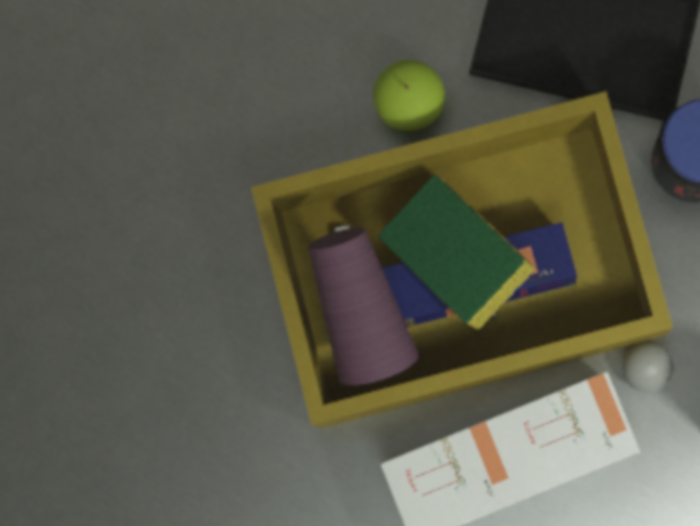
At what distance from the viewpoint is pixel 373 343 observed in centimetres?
140.0

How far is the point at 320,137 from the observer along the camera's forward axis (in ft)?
5.039

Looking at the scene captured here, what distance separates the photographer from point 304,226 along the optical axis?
5.000ft

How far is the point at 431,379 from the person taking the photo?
4.673 feet

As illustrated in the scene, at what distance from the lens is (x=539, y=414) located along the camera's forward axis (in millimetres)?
1416

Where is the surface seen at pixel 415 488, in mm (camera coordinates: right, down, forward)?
(52, 180, 1418)

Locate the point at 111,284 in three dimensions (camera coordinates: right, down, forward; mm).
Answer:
(-203, 19, 1536)

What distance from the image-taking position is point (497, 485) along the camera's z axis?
1412mm

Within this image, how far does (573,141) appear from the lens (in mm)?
1511

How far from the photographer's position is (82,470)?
4.979 feet

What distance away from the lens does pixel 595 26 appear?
1522 millimetres

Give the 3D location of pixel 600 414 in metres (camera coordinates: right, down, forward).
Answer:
(0.200, 0.121, 1.411)
